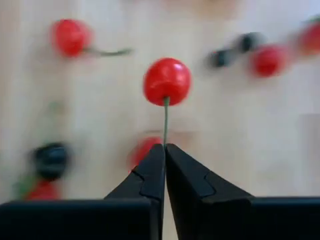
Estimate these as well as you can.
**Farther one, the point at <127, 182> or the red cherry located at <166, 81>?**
The red cherry located at <166, 81> is deeper.

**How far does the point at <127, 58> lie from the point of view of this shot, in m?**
The camera is 0.166 m from the point at <127, 58>.

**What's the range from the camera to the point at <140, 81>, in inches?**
I'd estimate 6.4 in.

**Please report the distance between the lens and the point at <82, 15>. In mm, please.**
Approximately 168 mm.

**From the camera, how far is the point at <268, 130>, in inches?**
Maybe 6.6 in.

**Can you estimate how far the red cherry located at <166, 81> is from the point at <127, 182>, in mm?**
It's about 56 mm.

